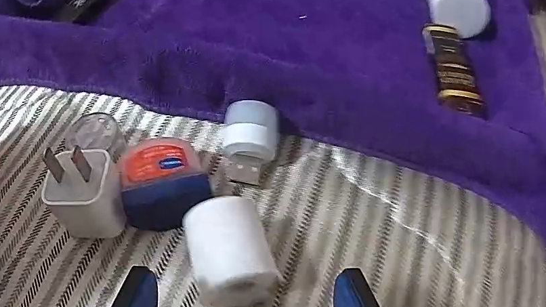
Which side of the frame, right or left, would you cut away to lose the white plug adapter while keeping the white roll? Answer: left
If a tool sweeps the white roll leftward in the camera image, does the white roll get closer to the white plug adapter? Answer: yes
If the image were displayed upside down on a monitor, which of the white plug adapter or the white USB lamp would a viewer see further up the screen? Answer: the white plug adapter
